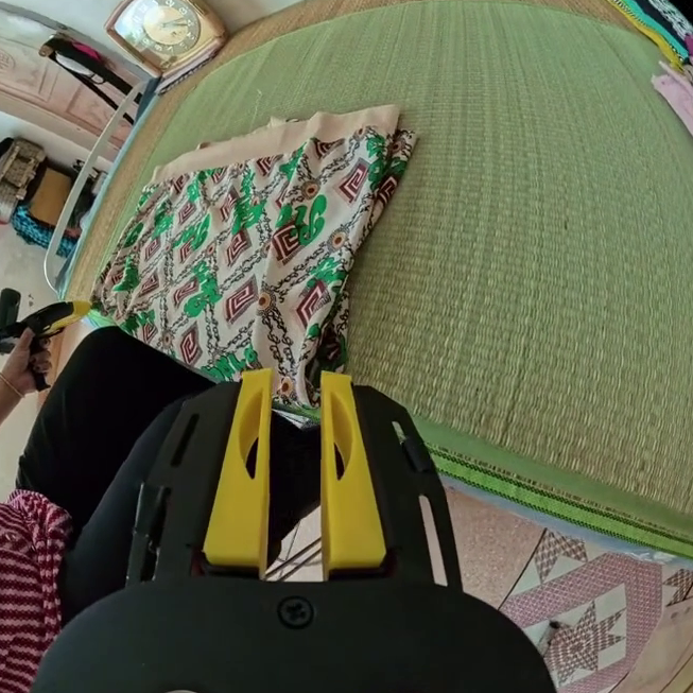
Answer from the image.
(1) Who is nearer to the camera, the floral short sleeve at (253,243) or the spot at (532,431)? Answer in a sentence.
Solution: The closer one is the spot at (532,431).
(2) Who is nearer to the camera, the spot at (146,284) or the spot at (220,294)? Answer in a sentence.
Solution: The closer one is the spot at (220,294).
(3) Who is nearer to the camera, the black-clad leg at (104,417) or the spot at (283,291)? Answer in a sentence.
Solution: The closer one is the spot at (283,291).
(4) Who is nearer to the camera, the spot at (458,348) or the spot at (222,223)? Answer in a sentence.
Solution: The closer one is the spot at (458,348).
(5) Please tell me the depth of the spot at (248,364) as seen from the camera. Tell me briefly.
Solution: 311 mm, roughly.
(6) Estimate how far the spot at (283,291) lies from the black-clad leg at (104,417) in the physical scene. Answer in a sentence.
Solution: That's roughly 374 mm.
